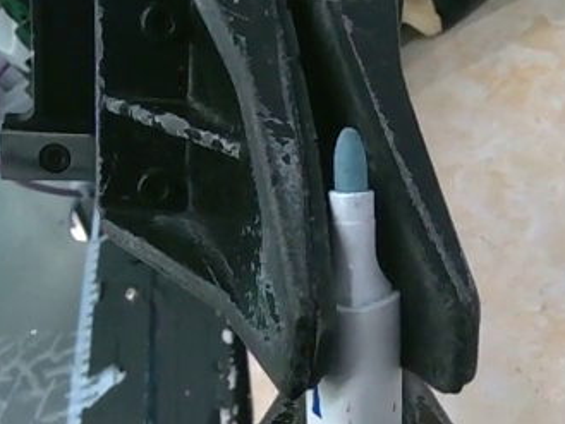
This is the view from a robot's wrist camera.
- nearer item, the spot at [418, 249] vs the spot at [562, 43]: The spot at [418, 249]
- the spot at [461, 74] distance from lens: 51cm
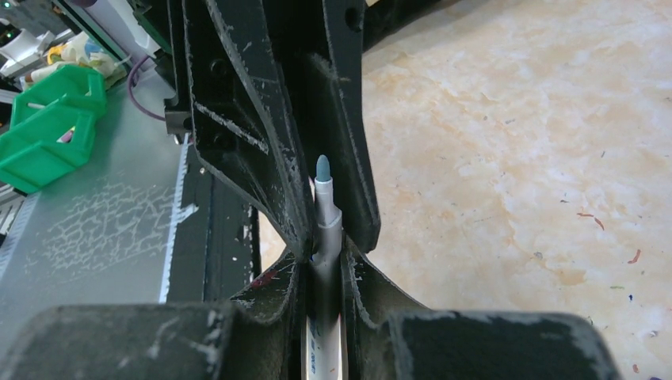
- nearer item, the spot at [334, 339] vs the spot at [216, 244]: The spot at [334, 339]
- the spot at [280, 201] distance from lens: 11cm
